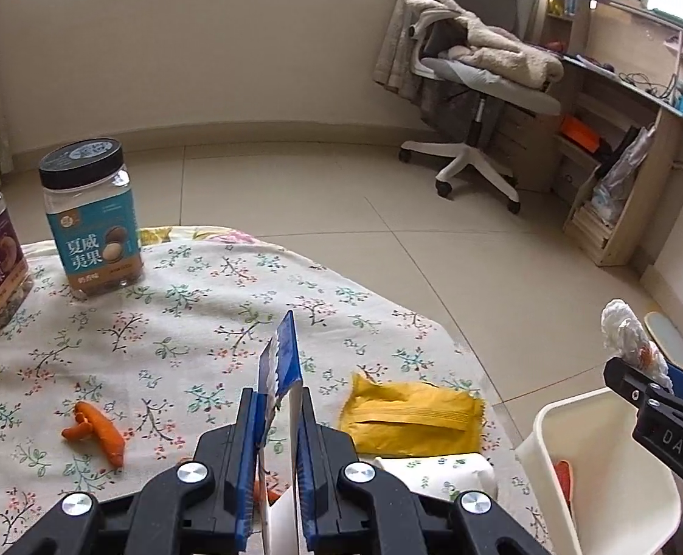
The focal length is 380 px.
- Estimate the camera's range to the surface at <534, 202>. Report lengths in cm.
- 157.0 centimetres
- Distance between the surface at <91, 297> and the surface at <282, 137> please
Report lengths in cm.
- 135.6 centimetres
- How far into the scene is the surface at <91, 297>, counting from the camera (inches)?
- 13.7 inches
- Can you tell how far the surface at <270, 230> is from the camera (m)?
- 1.002 metres
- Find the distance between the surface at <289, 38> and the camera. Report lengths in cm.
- 129.1 centimetres
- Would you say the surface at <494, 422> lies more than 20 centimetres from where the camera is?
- yes
